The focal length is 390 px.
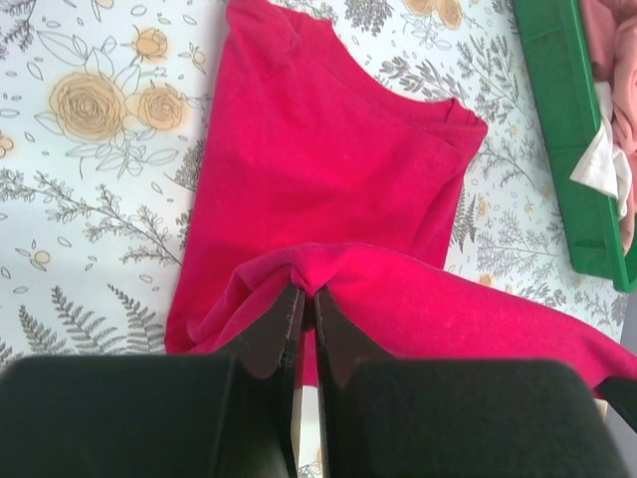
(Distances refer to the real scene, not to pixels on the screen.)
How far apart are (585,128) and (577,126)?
0.01 m

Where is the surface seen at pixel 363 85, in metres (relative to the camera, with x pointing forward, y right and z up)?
(0.315, 0.043, 0.127)

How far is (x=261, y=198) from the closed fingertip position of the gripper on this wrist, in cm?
14.1

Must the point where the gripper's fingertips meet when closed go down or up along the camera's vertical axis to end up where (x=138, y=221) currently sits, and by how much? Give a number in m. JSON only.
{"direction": "up", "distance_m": 0.031}

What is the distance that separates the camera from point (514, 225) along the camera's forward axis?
1.417 ft

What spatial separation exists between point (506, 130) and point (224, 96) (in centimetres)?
30.9

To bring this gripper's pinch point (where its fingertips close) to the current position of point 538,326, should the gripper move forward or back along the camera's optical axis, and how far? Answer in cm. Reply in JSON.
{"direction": "forward", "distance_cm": 5.1}

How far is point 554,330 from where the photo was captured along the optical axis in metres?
0.20

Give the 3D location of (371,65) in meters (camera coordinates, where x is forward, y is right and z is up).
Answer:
(0.323, 0.051, 0.148)

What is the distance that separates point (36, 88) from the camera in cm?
21.7

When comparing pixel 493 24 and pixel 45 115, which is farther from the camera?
pixel 493 24

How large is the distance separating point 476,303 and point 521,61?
1.138 ft

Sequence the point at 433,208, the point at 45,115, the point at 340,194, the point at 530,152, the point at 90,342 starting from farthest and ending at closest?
the point at 530,152 → the point at 433,208 → the point at 340,194 → the point at 90,342 → the point at 45,115

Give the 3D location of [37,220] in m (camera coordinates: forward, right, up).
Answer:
(0.223, -0.158, 0.013)

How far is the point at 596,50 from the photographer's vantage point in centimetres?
36.0

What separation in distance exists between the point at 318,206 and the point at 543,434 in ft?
0.91

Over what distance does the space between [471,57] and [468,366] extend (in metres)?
0.42

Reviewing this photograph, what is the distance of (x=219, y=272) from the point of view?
0.27m

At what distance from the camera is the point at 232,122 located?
0.845 feet

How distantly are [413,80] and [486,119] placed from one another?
102 millimetres

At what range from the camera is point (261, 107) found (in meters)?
0.27

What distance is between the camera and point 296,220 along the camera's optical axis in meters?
0.30

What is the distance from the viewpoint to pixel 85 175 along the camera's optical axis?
0.23m

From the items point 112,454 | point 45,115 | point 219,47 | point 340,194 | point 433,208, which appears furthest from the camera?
point 433,208

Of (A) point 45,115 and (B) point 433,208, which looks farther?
(B) point 433,208

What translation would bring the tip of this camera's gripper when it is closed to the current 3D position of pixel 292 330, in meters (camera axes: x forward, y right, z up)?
(-0.053, -0.003, -0.004)
